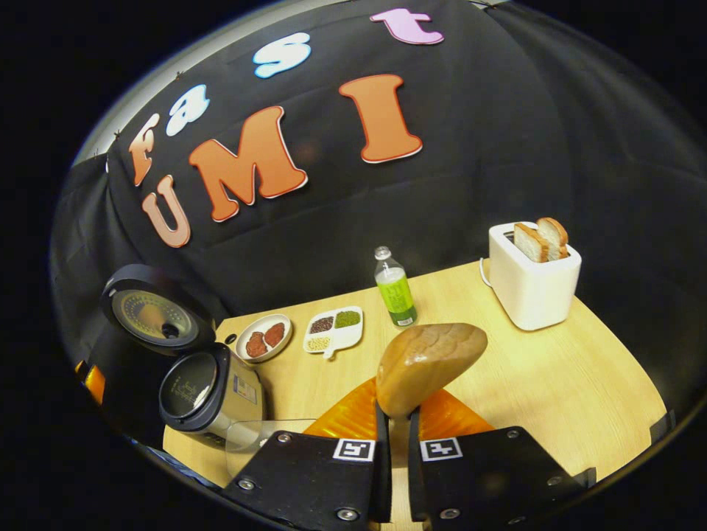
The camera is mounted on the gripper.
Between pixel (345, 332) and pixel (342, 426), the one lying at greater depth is pixel (345, 332).
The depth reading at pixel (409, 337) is 0.085 metres.
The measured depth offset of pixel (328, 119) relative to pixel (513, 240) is 0.139 metres.
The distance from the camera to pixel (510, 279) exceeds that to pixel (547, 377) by 0.125 metres.
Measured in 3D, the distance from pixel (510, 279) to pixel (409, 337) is 0.387 metres.
